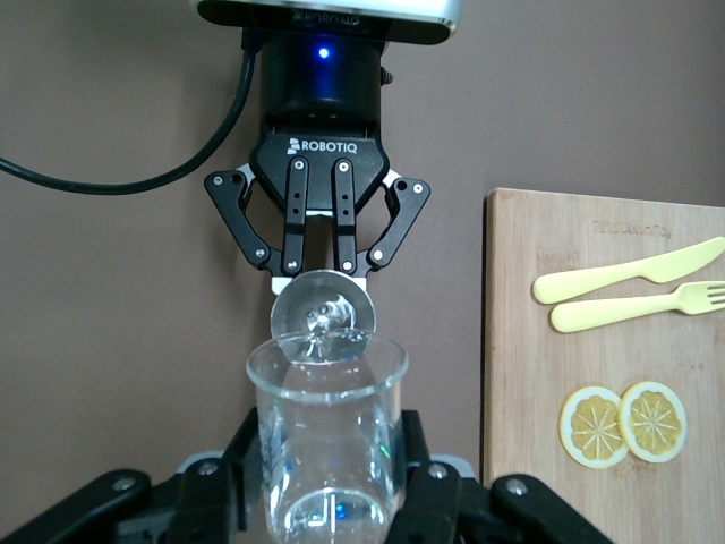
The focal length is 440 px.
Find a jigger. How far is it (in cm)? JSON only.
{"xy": [324, 315], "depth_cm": 21.0}
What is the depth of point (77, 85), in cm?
34.7
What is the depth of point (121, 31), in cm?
35.6
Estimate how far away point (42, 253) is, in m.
0.325
